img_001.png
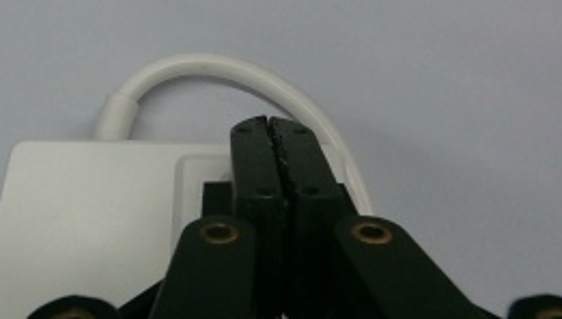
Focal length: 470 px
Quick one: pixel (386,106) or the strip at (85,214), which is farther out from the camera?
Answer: Pixel (386,106).
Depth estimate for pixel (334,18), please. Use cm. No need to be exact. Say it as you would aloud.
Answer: Seventeen centimetres.
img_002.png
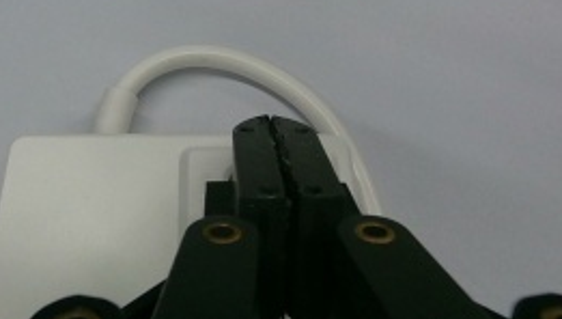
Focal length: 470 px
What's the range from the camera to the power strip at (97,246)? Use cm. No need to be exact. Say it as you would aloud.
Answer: Ten centimetres.
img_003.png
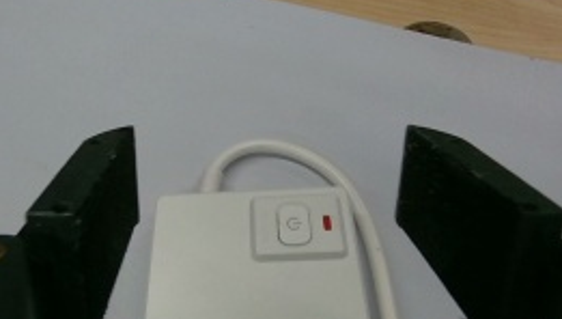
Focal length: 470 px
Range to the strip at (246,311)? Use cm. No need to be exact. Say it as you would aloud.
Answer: Eighteen centimetres.
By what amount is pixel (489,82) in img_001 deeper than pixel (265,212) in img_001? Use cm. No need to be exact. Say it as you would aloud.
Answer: Nine centimetres.
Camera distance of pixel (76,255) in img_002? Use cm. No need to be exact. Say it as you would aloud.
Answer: Ten centimetres.
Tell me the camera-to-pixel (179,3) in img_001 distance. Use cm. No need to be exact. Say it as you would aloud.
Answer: Seventeen centimetres.
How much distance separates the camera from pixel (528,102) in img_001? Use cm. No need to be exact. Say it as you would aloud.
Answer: Seventeen centimetres.
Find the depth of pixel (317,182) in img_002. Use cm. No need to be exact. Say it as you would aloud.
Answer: Eight centimetres.
